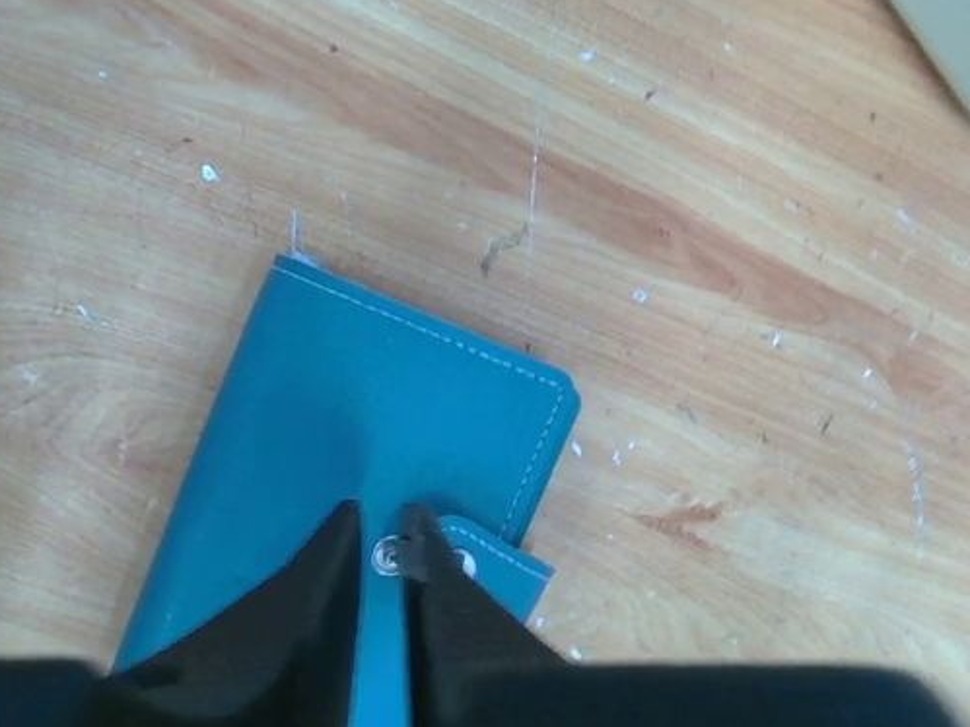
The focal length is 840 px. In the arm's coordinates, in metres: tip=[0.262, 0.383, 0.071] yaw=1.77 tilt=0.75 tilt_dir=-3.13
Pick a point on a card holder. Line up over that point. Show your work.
Card holder: pixel (381, 409)
Going straight down, the gripper lands at: (363, 488)
Error right in the image ≈ 0.004 m
Error up in the image ≈ 0.018 m
Image right, in the arm's axes = (cos(yaw), sin(yaw)) = (cos(1.77), sin(1.77)) = (-0.198, 0.980)
Image up, in the arm's axes = (-sin(yaw), cos(yaw)) = (-0.980, -0.198)
Move = error right × image right + error up × image up = 0.004 × (-0.198, 0.980) + 0.018 × (-0.980, -0.198) = (-0.018, 0.000) m
New position = tip + move = (0.262, 0.383) + (-0.018, 0.000) = (0.244, 0.383) m
Distance to move = √((-0.018)² + 0.000²) = 0.018 m
Lined up to begin with (within 0.02 m)? 0.018 < 0.02, so yes
